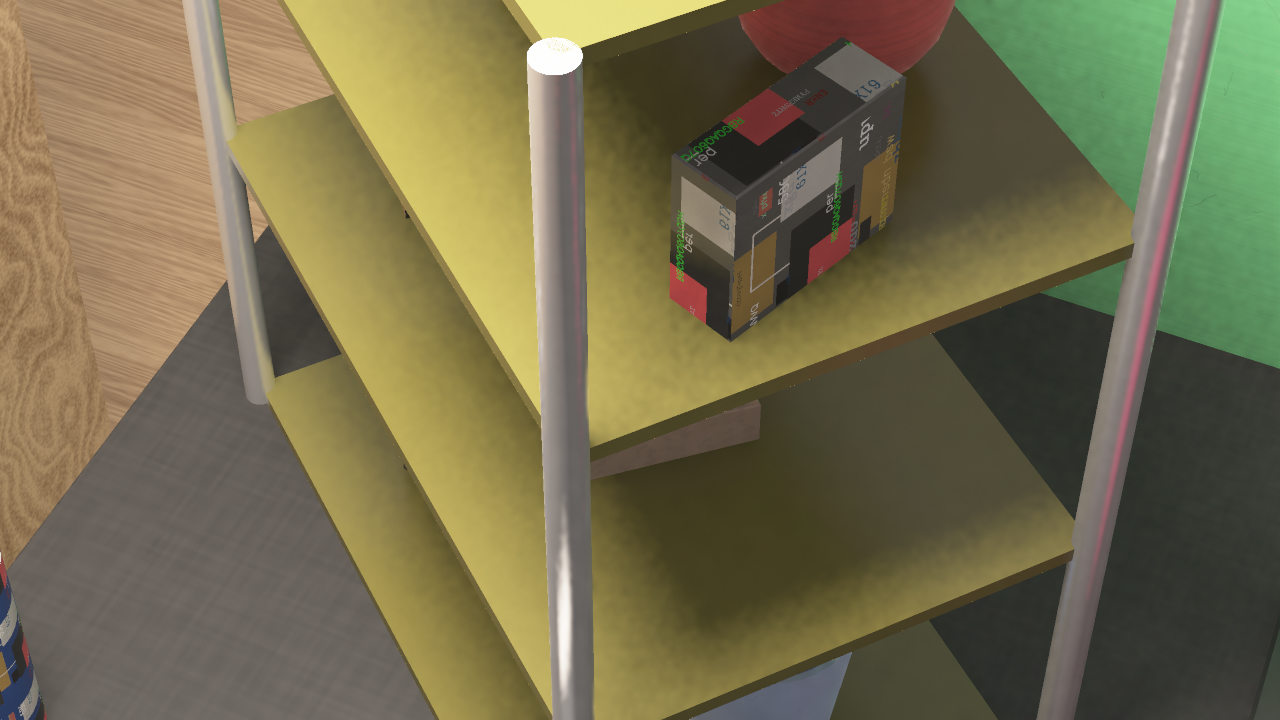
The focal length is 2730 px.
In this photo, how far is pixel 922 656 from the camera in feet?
4.24

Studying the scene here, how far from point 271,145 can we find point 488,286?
1.095 ft

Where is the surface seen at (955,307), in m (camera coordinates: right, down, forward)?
(0.110, -0.018, 0.955)

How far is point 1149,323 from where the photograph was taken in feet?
3.29

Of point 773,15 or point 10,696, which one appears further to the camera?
point 10,696

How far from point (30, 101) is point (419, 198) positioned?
81.9 cm

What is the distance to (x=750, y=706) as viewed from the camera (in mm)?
1179

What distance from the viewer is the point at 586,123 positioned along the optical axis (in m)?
1.02

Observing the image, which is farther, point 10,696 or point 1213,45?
point 10,696

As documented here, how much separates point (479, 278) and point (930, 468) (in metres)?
0.26

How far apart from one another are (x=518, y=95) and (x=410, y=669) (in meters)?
0.37

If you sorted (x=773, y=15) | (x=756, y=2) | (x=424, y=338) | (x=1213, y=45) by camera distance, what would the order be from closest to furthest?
(x=756, y=2) < (x=1213, y=45) < (x=773, y=15) < (x=424, y=338)

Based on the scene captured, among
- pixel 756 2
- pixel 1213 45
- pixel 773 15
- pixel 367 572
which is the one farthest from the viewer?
pixel 367 572

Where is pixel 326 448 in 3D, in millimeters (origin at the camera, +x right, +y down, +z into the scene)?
(-158, 45, 1375)

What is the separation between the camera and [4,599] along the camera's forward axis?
3.886 ft

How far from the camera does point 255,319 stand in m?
1.36

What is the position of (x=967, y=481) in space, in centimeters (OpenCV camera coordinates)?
(13.6, 5.0, 113.2)

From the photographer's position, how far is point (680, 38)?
3.438ft

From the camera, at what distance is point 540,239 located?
82.4cm

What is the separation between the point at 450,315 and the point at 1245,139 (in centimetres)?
40.8

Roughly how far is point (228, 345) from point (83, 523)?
0.436 ft

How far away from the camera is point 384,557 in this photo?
52.35 inches
